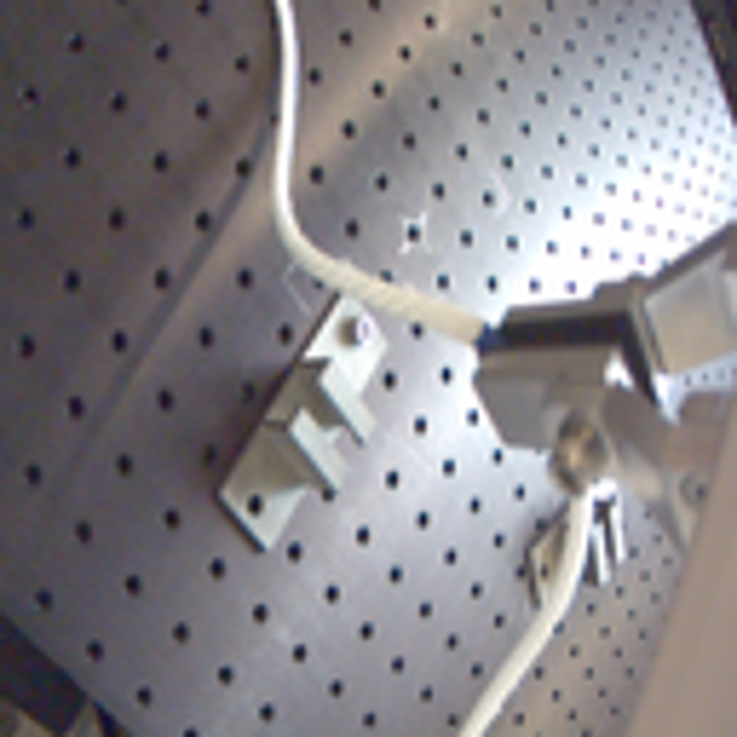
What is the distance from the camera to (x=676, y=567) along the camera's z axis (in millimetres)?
430

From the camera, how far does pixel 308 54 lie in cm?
25.2

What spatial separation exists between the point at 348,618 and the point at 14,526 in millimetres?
146

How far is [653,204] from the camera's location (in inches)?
16.14

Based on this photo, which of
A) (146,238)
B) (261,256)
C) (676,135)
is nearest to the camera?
(146,238)

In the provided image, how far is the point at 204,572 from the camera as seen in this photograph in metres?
0.228

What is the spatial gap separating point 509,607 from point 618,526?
84mm

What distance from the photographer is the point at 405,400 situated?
282 mm

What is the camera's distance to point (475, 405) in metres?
0.307

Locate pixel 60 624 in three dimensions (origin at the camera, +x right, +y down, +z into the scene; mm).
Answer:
(-115, 70, 195)

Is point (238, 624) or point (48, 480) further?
point (238, 624)

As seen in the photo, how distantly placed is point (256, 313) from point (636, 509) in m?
0.290

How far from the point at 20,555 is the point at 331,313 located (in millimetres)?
145

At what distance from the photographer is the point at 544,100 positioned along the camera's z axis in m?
0.343

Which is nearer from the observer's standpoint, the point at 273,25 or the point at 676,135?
the point at 273,25

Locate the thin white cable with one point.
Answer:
[434,302]

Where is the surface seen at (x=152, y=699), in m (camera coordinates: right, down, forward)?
(-0.087, 0.097, 0.215)

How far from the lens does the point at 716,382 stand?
0.454 metres
